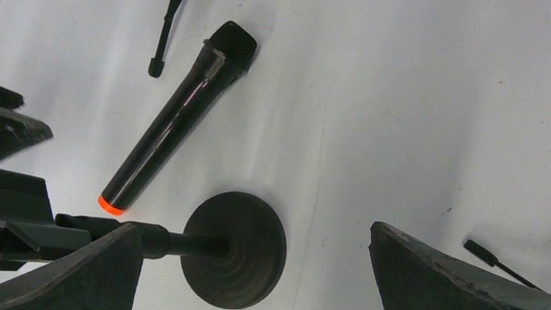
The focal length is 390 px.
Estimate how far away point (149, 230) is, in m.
0.271
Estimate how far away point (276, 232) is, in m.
0.347
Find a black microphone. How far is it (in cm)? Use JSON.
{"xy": [223, 61], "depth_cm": 37.7}
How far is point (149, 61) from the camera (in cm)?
47.8
